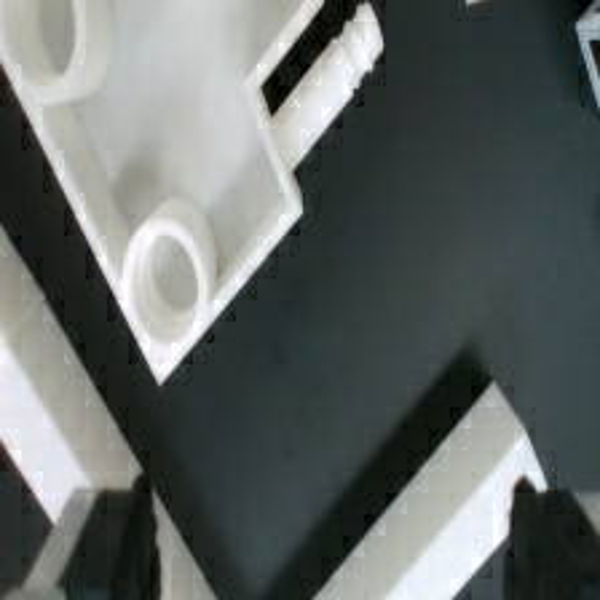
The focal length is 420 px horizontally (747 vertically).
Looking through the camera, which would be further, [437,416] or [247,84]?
[437,416]

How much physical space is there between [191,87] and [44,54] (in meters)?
0.057

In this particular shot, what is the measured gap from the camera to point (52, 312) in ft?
0.633

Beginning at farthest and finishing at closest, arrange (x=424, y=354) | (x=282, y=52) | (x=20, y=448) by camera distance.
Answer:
(x=424, y=354)
(x=20, y=448)
(x=282, y=52)

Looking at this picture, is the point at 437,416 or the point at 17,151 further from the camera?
the point at 437,416

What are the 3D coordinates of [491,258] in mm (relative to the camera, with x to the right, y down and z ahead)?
(88, -10, 198)

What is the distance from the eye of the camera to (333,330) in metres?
0.201

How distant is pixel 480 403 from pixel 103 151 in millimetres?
184

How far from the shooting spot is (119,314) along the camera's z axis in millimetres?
195

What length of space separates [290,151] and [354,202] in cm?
3.8

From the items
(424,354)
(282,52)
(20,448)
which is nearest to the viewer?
(282,52)

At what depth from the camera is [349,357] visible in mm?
203

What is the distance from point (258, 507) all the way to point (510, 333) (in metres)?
0.133

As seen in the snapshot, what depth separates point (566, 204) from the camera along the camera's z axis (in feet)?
0.643

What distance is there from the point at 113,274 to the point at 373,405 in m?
0.121

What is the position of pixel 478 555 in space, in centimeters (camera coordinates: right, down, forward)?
(7.7, 6.5, 18.9)

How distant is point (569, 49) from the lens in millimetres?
185

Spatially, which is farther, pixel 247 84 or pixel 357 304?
pixel 357 304

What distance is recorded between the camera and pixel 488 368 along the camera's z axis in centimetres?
20.7

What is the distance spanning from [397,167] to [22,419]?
0.169m

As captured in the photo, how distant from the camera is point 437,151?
7.45 inches

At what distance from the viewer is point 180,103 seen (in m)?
0.178

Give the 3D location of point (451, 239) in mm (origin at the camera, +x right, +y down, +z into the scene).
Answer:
(68, -14, 196)
